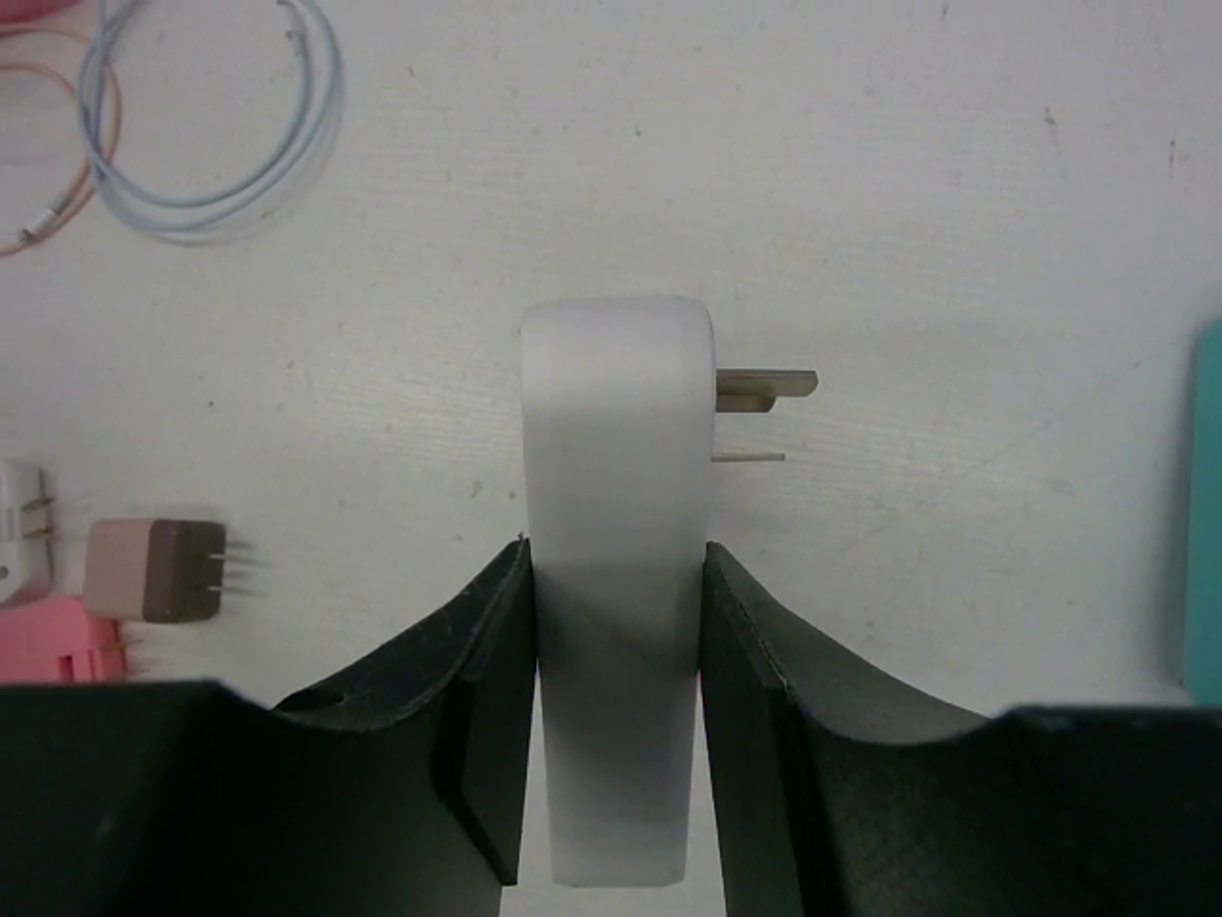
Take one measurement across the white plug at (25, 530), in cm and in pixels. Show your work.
Physical span ≈ 6.1 cm
Edges: (25, 463), (25, 600)
Apparent span = 600 - 463 = 137 px
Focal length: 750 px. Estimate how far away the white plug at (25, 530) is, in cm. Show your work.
Depth = focal length · physical span / apparent span = 750 · 6.1 / 137 = 33.4 cm
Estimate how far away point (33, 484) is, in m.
0.328
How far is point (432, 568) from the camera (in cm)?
29.5
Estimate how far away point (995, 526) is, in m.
0.259
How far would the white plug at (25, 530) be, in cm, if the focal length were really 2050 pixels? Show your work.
Depth = focal length · physical span / apparent span = 2050 · 6.1 / 137 = 91.3 cm
